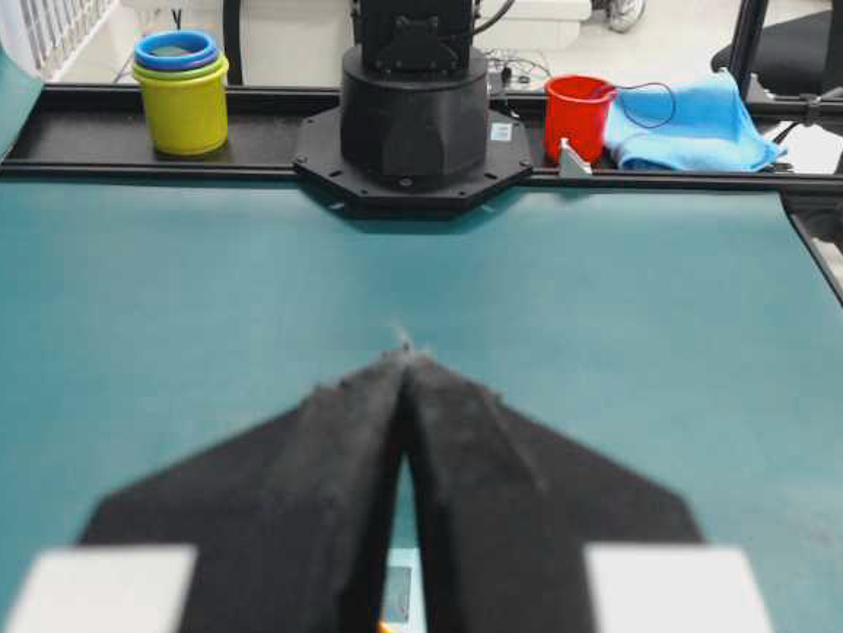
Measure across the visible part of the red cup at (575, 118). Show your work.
Actual span ≈ 5.6 cm
Edge pixels: (546, 117), (606, 120)
Span in pixels = sqrt((606 - 546)^2 + (120 - 117)^2) = 60 px
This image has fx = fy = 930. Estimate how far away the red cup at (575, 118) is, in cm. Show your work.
Distance from the camera = focal length * actual span / span in pixels = 930 * 5.6 / 60 = 86.8 cm
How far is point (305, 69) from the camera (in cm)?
169.9
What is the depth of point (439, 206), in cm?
77.8
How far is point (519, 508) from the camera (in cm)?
9.4
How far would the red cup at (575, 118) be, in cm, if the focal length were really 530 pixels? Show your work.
Distance from the camera = focal length * actual span / span in pixels = 530 * 5.6 / 60 = 49.5 cm
